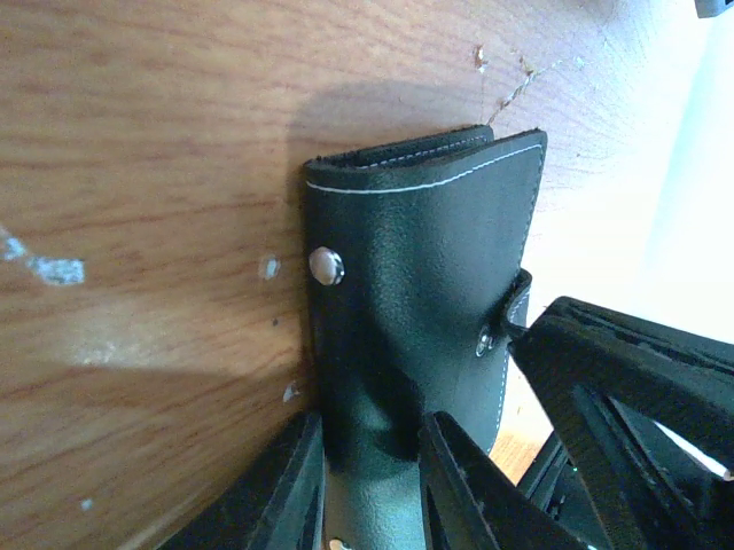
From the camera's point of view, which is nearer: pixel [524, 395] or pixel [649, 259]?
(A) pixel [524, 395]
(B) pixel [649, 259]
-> (A) pixel [524, 395]
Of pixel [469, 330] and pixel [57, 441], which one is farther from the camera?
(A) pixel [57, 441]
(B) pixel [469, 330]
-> (B) pixel [469, 330]
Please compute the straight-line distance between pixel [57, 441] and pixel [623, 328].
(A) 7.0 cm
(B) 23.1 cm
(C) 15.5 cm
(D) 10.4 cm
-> (D) 10.4 cm
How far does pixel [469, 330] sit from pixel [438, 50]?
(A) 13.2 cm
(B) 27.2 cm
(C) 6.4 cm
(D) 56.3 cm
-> (C) 6.4 cm
